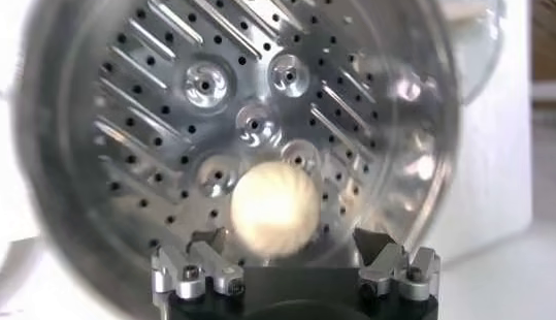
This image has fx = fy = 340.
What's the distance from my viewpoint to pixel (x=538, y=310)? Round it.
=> 41 centimetres
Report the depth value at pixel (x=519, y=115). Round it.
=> 63 centimetres
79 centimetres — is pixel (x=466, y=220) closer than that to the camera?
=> Yep
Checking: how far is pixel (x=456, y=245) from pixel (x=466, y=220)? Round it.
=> 5 centimetres
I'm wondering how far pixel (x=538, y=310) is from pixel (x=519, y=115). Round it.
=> 37 centimetres
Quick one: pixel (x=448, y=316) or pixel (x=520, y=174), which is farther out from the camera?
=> Pixel (x=520, y=174)
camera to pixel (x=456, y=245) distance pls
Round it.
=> 60 centimetres
